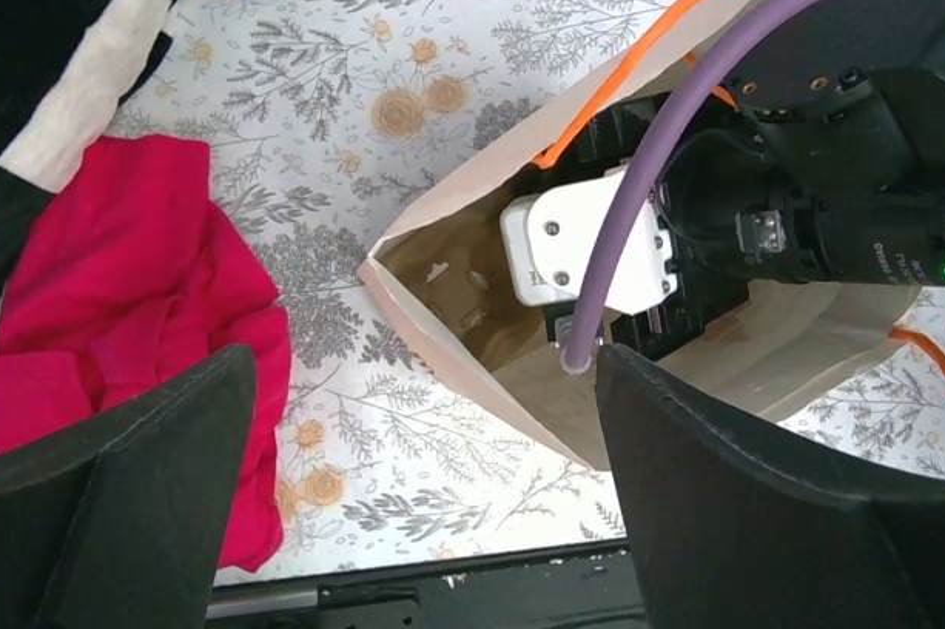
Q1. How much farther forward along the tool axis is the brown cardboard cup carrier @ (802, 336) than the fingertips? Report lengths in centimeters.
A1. 8.8

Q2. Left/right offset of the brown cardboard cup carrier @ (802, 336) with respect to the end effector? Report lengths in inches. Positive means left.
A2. -6.6

